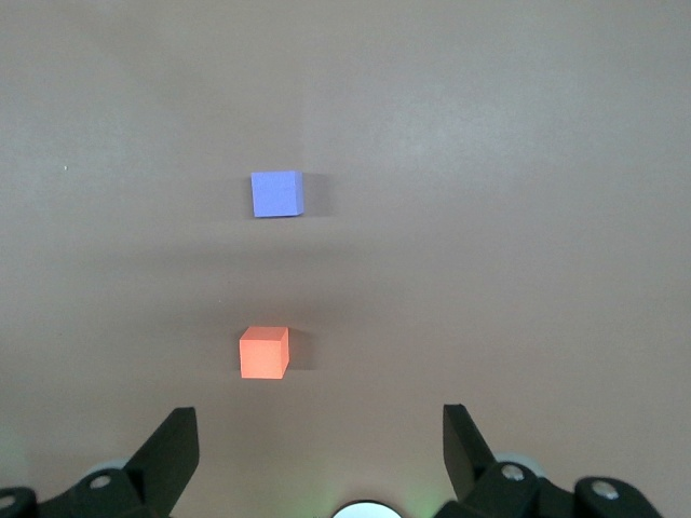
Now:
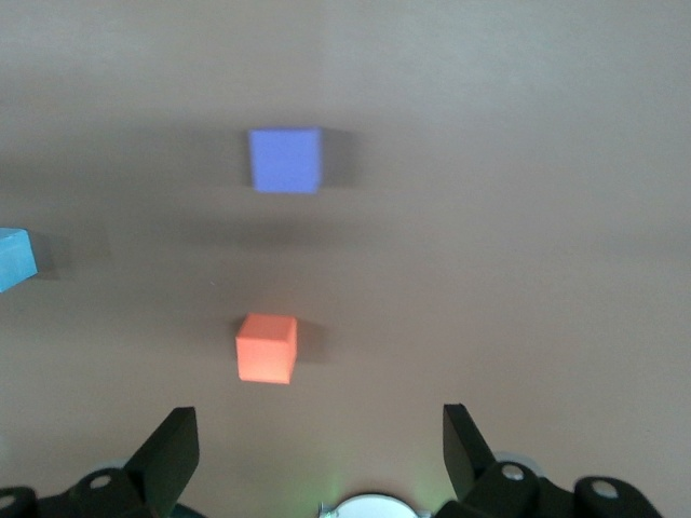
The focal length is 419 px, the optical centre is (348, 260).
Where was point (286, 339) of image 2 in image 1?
[280, 339]
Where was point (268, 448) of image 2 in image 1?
[267, 458]
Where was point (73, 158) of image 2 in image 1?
[116, 204]
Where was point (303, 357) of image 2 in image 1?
[297, 364]
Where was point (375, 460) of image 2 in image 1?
[364, 464]
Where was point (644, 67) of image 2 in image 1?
[528, 117]
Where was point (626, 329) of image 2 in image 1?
[560, 320]
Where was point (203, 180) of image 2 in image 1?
[214, 216]
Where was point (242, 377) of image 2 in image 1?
[243, 375]
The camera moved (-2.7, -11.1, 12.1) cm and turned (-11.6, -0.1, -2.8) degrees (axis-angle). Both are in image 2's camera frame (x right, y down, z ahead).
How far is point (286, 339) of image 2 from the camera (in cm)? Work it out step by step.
In image 1: (280, 339)
Lens distortion: small
Without the rotation = (280, 339) rotated by (11.6, 0.1, 2.8) degrees = (280, 250)
Shift in y = 250 − 339 = -89 px
Pixels from centre = 250 − 260 = -10 px
Depth = (focal length × move down − pixels from centre × move ahead) ÷ shift = (419 × (-11.1) − (-10) × 12.1) ÷ (-89) = (-4650.9 − (-121)) ÷ (-89) = -4529.9 ÷ (-89) = 50.9 cm
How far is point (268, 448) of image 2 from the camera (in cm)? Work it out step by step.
In image 1: (267, 458)
Lens distortion: small
Without the rotation = (267, 458) rotated by (11.6, 0.1, 2.8) degrees = (266, 358)
Shift in y = 358 − 448 = -90 px
Pixels from centre = 358 − 260 = 98 px
Depth = (focal length × move down − pixels from centre × move ahead) ÷ shift = (419 × (-11.1) − 98 × 12.1) ÷ (-90) = (-4650.9 − 1185.8) ÷ (-90) = -5836.7 ÷ (-90) = 64.9 cm
